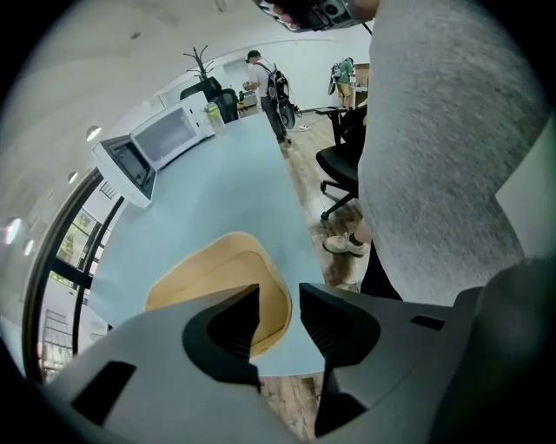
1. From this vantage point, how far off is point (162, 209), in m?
0.301 m
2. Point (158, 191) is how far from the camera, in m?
0.377 m
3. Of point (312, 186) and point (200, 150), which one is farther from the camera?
point (312, 186)
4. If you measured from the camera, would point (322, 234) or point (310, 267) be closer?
point (310, 267)
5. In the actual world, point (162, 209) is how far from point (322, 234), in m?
0.972 m
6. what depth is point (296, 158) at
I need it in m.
1.650 m
